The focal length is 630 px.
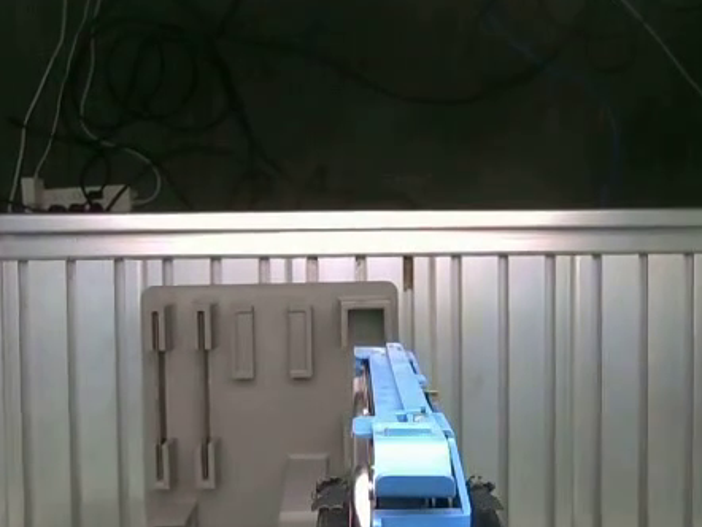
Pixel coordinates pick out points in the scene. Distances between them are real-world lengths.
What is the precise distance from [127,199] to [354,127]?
510 mm

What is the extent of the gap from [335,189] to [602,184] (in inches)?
22.93

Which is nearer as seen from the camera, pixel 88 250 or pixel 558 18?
pixel 88 250

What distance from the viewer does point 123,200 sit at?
1.34 metres

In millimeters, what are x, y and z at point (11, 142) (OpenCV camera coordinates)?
(-732, -262, 1353)

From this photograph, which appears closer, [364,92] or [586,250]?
[586,250]

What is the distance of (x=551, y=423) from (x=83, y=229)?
1.387 ft

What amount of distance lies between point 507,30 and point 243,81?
576 mm

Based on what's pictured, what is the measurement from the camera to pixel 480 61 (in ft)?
4.42

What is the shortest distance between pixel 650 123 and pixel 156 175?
1.08m

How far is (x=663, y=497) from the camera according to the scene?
0.53 m

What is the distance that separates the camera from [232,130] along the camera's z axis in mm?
1345

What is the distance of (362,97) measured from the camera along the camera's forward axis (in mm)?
1345

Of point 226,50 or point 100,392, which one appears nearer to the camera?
point 100,392

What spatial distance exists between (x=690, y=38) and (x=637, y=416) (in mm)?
1152

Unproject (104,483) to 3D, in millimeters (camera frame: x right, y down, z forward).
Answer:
(-206, 183, 521)

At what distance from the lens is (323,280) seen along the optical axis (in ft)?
1.71

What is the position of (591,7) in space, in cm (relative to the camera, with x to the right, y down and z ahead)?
(52.1, -55.5, 135.0)

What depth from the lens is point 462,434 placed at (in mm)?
526

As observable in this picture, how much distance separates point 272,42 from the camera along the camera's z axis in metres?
1.34

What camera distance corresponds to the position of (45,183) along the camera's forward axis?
1350 millimetres
